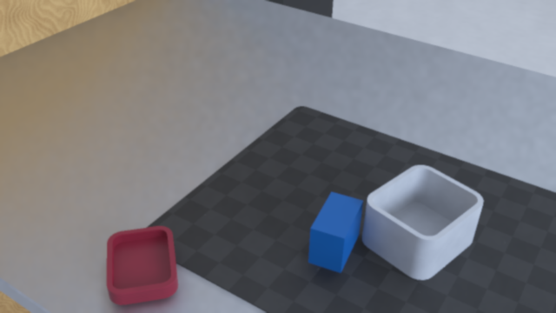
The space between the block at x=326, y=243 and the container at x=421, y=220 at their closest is 0.5 centimeters.
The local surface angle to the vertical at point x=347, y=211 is 90 deg.
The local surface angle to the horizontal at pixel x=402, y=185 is 90 deg.
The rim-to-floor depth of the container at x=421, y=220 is 5.8 centimeters.
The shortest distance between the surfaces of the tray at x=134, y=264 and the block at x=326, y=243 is 15.7 centimeters.
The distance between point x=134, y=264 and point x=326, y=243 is 22.9 centimeters.
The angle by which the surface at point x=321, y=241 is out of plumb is 0 deg.
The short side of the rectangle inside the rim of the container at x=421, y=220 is 9.1 centimeters.
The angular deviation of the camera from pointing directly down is 54 deg.
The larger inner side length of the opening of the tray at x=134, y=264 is 8.9 centimeters.
